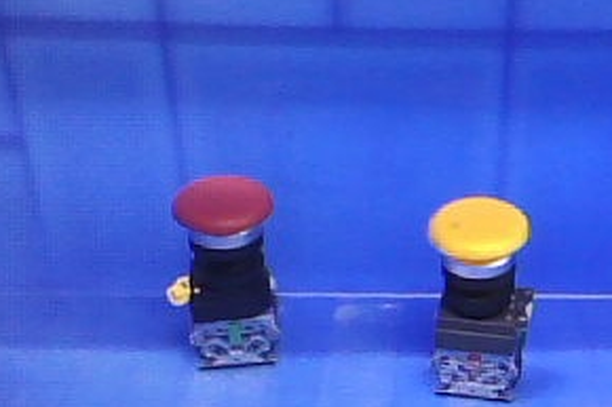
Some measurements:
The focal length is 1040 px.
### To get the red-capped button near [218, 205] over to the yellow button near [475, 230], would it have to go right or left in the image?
right

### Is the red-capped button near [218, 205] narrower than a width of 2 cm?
no

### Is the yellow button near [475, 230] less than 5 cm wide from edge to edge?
yes

